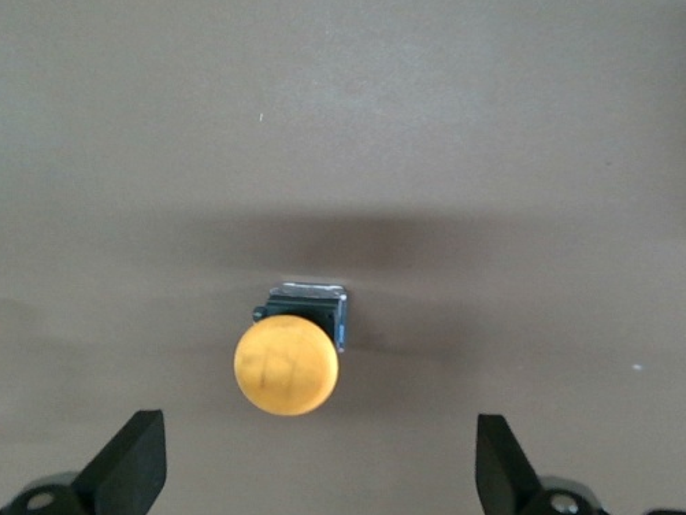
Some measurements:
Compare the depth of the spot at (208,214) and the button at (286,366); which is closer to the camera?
the button at (286,366)
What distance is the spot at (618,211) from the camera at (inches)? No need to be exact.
about 10 inches
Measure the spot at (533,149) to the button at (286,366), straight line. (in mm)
about 157 millimetres
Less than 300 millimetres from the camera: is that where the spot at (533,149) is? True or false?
true
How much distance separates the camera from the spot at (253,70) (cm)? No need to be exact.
about 26 centimetres
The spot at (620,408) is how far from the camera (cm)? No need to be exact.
about 28 centimetres
